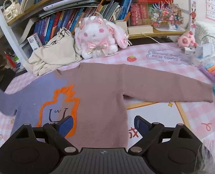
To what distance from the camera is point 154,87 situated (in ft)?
0.98

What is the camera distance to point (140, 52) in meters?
0.44

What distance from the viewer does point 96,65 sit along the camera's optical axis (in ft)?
1.32

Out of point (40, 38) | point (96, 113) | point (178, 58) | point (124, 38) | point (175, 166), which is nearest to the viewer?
point (175, 166)

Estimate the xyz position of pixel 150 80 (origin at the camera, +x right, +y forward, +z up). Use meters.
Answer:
(0.127, 0.317, 0.019)

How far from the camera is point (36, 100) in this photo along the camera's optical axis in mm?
341

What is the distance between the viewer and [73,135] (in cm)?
24.0

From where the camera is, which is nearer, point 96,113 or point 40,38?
point 96,113

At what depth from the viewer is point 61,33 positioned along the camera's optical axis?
467 mm

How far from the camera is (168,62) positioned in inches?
14.36

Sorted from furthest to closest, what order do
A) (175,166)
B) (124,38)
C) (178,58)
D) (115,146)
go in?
(124,38)
(178,58)
(115,146)
(175,166)

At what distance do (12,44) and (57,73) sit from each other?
36.0cm

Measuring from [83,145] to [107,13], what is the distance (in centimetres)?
54.0

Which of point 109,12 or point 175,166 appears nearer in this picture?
point 175,166

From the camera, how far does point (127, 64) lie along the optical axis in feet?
1.31

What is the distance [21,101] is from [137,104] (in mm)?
439

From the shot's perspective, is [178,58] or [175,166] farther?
[178,58]

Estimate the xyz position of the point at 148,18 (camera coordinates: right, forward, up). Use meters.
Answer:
(0.205, 0.459, 0.343)

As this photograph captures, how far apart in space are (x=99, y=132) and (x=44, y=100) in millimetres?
225

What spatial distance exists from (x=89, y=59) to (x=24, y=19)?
0.50m

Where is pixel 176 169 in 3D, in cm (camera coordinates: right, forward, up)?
(3.4, 3.5, -3.9)

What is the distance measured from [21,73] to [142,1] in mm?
830

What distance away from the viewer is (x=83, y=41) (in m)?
0.42
